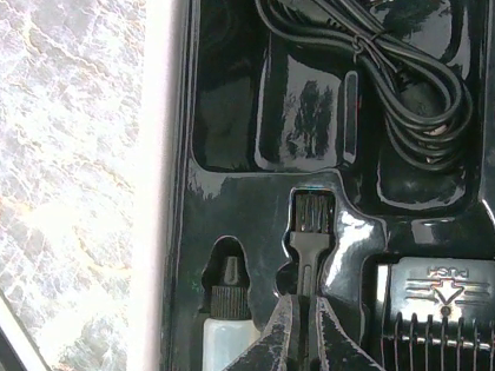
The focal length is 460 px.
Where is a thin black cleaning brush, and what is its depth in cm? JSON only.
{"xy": [310, 239], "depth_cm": 15.5}
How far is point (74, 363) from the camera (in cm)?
24.7
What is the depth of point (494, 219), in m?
0.138
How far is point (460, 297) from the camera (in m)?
0.142
